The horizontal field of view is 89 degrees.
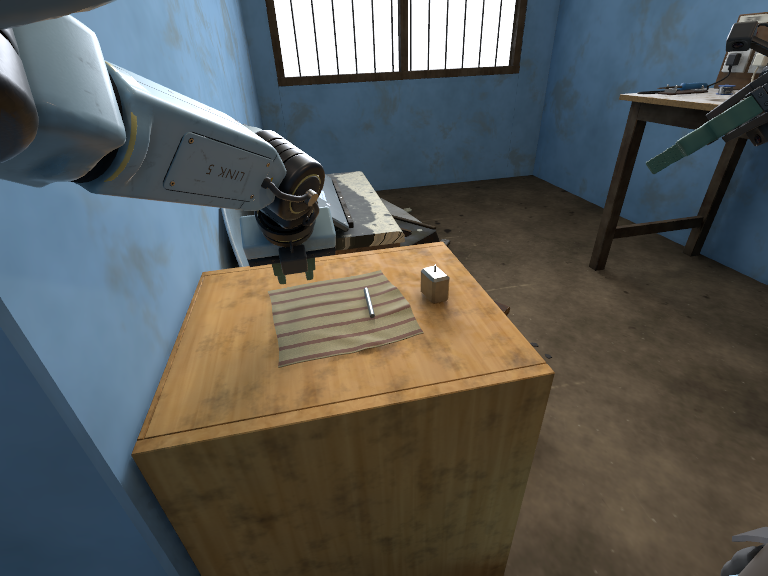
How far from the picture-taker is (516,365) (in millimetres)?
479

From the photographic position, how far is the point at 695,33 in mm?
1802

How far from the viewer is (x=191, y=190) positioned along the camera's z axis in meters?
0.276

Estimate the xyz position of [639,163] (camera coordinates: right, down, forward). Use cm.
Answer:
(144.3, -70.3, 220.0)

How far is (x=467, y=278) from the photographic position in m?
0.666

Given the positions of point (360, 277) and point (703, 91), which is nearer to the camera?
point (360, 277)

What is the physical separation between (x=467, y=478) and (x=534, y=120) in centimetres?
310.3

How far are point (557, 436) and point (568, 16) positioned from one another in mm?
2782

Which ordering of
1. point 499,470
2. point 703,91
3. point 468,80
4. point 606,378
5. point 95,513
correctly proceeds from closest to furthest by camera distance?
point 95,513 < point 499,470 < point 606,378 < point 703,91 < point 468,80

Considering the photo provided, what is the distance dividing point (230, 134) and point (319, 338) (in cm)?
31.8

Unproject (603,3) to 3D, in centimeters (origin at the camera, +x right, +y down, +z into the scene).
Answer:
(129.0, -167.2, 228.8)

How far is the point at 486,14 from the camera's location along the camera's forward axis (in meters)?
2.652

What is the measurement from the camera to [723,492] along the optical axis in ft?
2.975

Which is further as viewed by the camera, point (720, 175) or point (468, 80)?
point (468, 80)

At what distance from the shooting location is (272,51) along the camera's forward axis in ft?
7.983

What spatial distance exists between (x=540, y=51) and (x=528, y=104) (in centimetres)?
34.3

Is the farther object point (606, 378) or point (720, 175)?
point (720, 175)

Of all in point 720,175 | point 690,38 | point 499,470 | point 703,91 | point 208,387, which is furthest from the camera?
point 690,38

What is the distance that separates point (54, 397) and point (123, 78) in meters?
0.254

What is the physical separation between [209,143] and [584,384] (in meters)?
1.269

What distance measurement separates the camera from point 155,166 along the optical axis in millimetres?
241

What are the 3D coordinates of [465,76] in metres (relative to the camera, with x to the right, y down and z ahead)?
(0.575, -1.491, 2.746)

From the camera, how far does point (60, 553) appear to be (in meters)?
0.396
